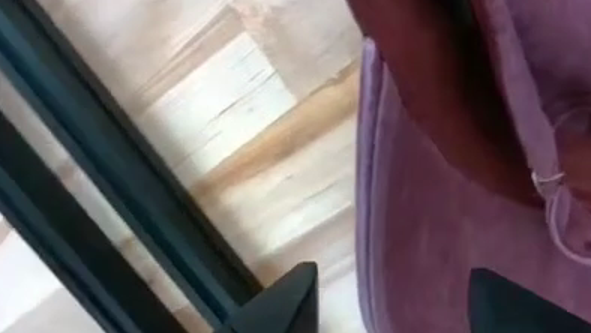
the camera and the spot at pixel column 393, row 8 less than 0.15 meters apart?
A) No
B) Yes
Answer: B) Yes
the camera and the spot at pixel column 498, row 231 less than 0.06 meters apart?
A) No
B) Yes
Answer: A) No
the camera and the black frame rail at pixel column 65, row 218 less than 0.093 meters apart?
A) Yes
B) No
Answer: B) No
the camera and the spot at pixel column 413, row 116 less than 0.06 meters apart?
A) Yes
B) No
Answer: B) No
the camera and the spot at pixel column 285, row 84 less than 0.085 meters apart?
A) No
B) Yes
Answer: A) No
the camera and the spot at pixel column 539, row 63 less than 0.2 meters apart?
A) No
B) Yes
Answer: B) Yes
